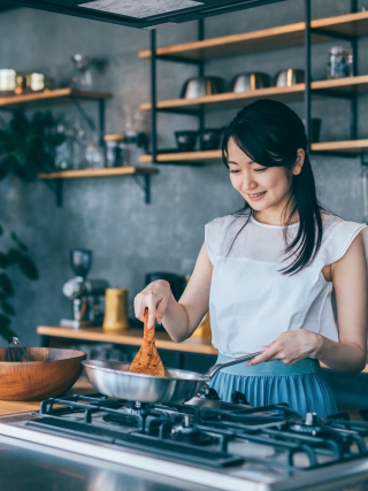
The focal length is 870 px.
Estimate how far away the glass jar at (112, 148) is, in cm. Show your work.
Edge pixels: (113, 133), (113, 167)
Real span ≈ 18.3 cm
Span in the image = 167 - 133 = 34 px
Distance from the camera = focal length × real span / span in the image = 870 × 18.3 / 34 = 468.3 cm
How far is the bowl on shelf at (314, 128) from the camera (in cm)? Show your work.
Edge pixels: (315, 117), (315, 142)
Real span ≈ 10.8 cm
Span in the image = 142 - 117 = 25 px
Distance from the camera = focal length × real span / span in the image = 870 × 10.8 / 25 = 375.8 cm
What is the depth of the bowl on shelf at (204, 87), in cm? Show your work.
Edge pixels: (182, 88), (223, 85)
Real span ≈ 20.0 cm
Span in the image = √((223 - 182)² + (88 - 85)²) = 41 px
Distance from the camera = focal length × real span / span in the image = 870 × 20.0 / 41 = 424.4 cm
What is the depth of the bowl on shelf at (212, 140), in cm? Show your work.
Edge pixels: (199, 137), (221, 136)
Real span ≈ 10.7 cm
Span in the image = √((221 - 199)² + (137 - 136)²) = 22 px
Distance from the camera = focal length × real span / span in the image = 870 × 10.7 / 22 = 423.1 cm
